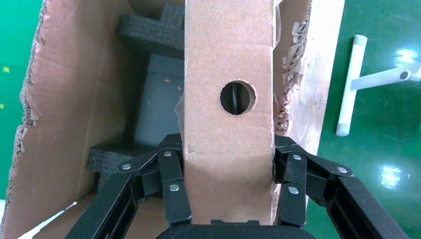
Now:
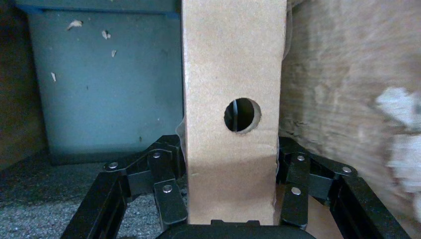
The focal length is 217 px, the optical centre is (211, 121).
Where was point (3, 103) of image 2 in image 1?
[124, 111]
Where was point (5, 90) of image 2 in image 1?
[126, 105]
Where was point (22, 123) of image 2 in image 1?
[126, 122]
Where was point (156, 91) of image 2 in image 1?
hidden
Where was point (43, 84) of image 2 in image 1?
[143, 105]
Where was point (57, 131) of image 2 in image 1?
[141, 130]
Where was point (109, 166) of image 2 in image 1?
on the gripper
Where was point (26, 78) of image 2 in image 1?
[136, 101]
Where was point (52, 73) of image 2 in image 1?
[149, 101]
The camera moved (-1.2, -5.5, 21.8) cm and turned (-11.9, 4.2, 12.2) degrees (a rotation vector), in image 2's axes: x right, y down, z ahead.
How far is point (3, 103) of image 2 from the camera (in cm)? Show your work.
Match in image 1: (124, 111)
Lens distortion: small
With the camera's turn undone = (124, 111) rotated by (11.9, -4.2, -12.2) degrees = (98, 86)
Disparity in x = 98 - 3 = 95 px
Pixels from centre = 98 - 211 = -113 px
Depth = (focal length · move right - pixels from centre · move ahead) / disparity = (217 · (-1.2) - (-113) · 21.8) / 95 = (-260.4 - (-2463.4)) / 95 = 2203 / 95 = 23.2 cm
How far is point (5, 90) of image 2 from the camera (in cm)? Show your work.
Match in image 1: (126, 105)
Lens distortion: small
With the camera's turn undone = (126, 105) rotated by (11.9, -4.2, -12.2) degrees = (98, 79)
Disparity in x = 98 - 5 = 93 px
Pixels from centre = 98 - 211 = -113 px
Depth = (focal length · move right - pixels from centre · move ahead) / disparity = (217 · (-1.2) - (-113) · 21.8) / 93 = (-260.4 - (-2463.4)) / 93 = 2203 / 93 = 23.7 cm
